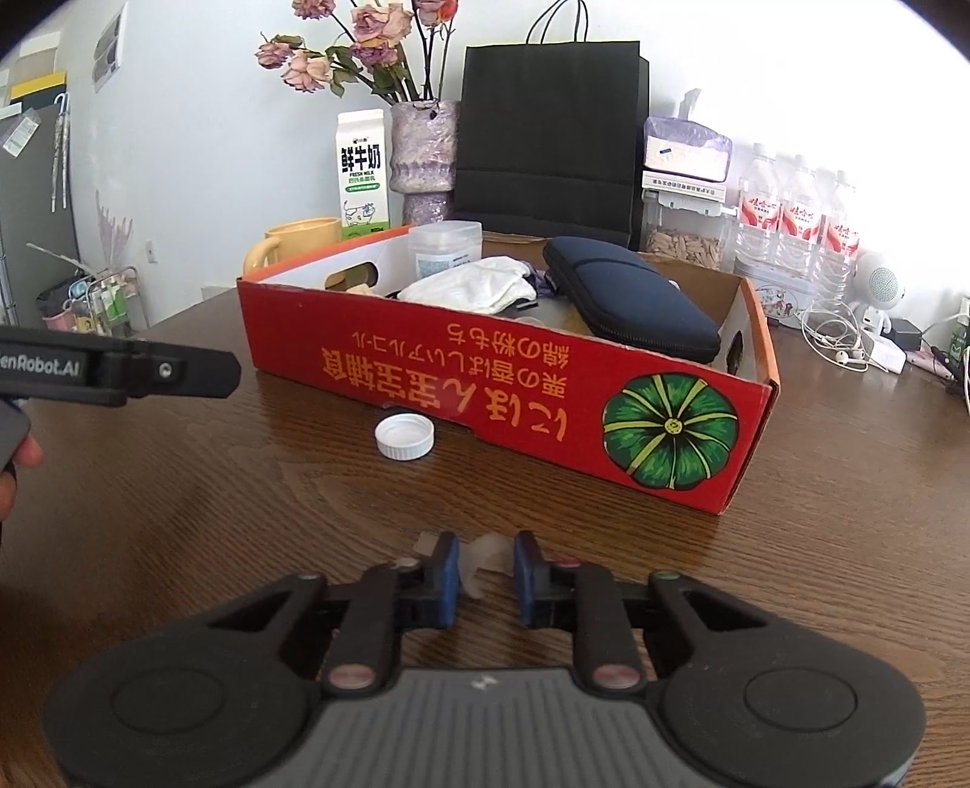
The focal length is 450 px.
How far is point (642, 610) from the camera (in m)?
0.09
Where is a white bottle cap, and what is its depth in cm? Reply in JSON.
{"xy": [405, 437], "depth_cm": 22.9}
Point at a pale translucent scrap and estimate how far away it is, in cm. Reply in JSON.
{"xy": [485, 561], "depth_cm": 15.6}
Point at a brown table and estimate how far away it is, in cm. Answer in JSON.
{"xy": [819, 516], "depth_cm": 19.1}
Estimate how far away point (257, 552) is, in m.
0.17
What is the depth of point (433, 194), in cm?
60.5
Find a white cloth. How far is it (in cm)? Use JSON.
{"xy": [473, 285], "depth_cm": 25.1}
